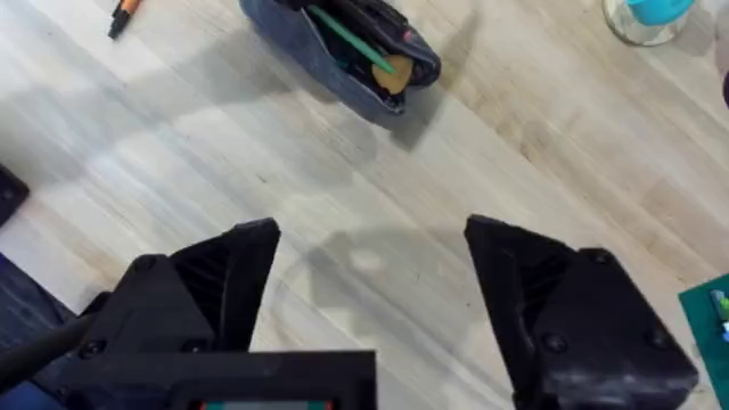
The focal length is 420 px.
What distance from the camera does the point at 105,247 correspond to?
1.475 ft

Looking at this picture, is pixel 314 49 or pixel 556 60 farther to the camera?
pixel 556 60

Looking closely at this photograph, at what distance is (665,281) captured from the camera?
1.563 ft

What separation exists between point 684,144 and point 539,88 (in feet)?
0.60

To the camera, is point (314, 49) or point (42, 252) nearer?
point (314, 49)

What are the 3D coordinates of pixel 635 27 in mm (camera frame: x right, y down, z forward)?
(301, -195, 471)

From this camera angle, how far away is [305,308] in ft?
1.50

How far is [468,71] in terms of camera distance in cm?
47.3

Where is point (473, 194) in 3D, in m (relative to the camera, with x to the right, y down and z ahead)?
(0.117, -0.006, 0.469)

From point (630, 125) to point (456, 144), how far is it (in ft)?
0.67

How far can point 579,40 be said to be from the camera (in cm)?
48.0

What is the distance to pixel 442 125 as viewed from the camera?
0.47 meters

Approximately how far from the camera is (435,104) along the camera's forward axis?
1.543ft

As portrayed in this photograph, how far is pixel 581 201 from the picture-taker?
0.47 meters

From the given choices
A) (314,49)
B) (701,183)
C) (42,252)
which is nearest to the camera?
(314,49)

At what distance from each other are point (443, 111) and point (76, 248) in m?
0.43

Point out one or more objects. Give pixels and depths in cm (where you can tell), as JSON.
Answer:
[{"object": "bag", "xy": [341, 51], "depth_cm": 43.5}, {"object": "orange pen", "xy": [123, 11]}]

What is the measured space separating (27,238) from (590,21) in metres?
0.67
